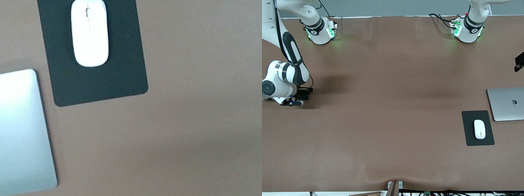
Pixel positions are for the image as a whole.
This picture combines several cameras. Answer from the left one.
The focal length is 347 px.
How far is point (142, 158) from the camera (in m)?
0.608
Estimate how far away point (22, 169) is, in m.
0.605
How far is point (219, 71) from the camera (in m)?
0.591
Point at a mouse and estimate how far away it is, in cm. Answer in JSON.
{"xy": [91, 31], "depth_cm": 55.6}
